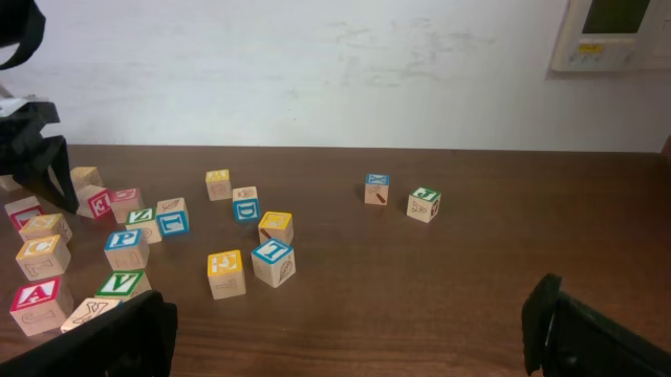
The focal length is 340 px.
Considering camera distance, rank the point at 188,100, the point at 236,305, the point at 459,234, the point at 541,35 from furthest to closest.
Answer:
the point at 188,100 → the point at 541,35 → the point at 459,234 → the point at 236,305

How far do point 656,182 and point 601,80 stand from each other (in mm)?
185

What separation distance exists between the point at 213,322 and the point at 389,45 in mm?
474

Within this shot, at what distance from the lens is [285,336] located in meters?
0.285

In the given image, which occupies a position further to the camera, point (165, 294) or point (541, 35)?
point (541, 35)

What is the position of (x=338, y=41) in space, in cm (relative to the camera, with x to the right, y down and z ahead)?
(0.9, -23.6, 54.9)

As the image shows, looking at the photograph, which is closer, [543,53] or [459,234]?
[459,234]

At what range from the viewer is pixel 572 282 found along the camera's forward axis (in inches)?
13.39

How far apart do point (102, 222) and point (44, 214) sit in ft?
0.219

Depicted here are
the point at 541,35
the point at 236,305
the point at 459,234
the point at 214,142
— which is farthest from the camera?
the point at 214,142

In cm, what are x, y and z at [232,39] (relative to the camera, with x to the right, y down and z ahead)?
(-16.3, -24.1, 55.2)

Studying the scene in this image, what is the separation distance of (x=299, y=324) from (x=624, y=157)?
654mm

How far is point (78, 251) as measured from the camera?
1.244 feet

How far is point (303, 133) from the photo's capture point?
0.630 meters

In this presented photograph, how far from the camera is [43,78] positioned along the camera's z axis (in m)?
0.592

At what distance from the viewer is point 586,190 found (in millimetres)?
502

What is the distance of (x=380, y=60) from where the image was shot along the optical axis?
1.844 ft

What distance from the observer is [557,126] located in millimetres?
608

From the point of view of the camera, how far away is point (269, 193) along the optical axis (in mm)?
495

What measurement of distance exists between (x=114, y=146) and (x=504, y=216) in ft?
2.245

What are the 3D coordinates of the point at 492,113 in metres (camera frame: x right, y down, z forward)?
(0.283, -0.131, 0.601)

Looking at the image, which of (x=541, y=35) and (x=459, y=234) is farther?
(x=541, y=35)

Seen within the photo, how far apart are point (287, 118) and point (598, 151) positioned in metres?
0.578
